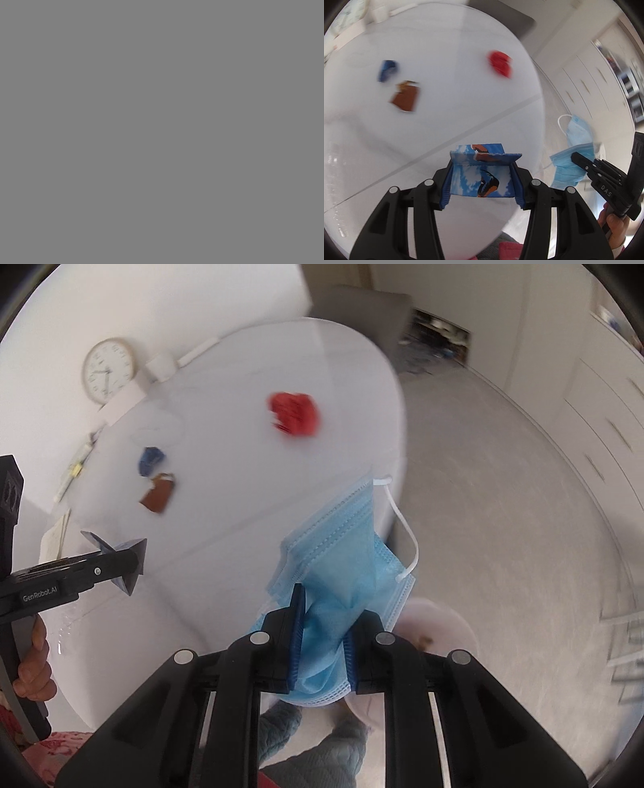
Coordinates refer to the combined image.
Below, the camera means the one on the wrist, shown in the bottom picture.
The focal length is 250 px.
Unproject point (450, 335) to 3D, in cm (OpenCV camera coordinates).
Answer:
(98.9, -147.5, 126.1)

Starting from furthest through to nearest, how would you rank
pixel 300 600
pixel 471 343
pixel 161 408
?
pixel 471 343 > pixel 161 408 > pixel 300 600

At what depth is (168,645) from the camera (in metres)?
0.227

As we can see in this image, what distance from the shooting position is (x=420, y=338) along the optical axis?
1.599 m

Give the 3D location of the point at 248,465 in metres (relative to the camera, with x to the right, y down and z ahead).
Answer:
(-0.093, -0.083, 0.304)

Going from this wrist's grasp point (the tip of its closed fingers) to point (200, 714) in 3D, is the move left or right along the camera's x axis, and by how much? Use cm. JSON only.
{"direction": "left", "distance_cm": 3.7}

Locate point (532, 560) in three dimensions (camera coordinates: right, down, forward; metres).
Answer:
(0.938, 0.139, 0.791)

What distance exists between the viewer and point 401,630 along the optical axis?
0.540 metres

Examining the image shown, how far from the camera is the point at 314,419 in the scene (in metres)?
0.295

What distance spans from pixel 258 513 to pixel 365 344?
1.306 feet

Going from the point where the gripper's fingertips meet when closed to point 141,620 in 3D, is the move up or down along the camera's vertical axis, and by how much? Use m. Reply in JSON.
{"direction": "down", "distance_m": 0.085}

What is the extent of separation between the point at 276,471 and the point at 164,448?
27.6cm

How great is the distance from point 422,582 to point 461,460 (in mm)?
654

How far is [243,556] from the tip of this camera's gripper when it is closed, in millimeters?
148

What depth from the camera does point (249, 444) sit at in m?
0.320

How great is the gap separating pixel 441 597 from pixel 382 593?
33.95 inches

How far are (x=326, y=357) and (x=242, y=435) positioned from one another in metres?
0.227

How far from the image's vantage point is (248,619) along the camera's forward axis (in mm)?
223

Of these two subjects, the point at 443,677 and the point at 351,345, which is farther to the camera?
the point at 351,345

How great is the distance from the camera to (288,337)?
1.561 feet

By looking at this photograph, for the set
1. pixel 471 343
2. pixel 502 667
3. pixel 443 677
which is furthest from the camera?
pixel 471 343

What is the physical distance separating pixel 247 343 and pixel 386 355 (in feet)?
1.321

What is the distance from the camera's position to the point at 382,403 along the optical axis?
30.0 cm

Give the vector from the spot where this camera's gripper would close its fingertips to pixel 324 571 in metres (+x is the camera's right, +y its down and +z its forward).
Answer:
(0.001, -0.017, -0.016)

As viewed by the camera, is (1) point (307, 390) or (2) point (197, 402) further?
(2) point (197, 402)

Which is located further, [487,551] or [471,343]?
[471,343]

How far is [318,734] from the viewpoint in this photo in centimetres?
72.5
